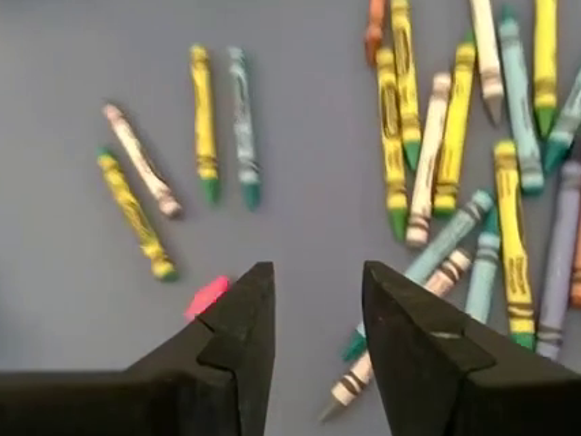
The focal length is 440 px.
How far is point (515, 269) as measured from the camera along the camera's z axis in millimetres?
173

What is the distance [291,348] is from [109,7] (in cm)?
24.0

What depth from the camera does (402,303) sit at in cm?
8.2

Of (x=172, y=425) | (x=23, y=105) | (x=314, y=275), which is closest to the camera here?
(x=172, y=425)

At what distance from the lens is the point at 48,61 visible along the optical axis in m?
0.283

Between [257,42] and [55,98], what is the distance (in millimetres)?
135

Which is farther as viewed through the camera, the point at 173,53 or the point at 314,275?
the point at 173,53

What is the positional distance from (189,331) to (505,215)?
0.151 metres

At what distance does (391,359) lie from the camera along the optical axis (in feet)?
0.289

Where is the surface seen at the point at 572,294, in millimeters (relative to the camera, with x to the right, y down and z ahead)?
(105, 29, 168)

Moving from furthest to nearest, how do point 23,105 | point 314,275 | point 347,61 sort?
point 23,105 → point 347,61 → point 314,275

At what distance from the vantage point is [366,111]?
8.41 inches

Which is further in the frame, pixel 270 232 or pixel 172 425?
pixel 270 232

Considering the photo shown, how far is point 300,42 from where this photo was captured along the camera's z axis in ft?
0.765

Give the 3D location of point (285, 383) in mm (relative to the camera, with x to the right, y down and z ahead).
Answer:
(-2, 71, 194)

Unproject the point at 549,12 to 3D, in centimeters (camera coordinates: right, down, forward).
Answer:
(11.4, -9.0, 19.4)

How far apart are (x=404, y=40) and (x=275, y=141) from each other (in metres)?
0.078

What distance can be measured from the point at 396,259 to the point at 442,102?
0.238 ft

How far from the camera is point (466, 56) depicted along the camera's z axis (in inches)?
7.88

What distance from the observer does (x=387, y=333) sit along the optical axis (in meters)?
0.090

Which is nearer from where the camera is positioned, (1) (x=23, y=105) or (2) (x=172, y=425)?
(2) (x=172, y=425)

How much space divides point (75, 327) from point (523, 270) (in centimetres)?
21.2

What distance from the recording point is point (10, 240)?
25.6 centimetres
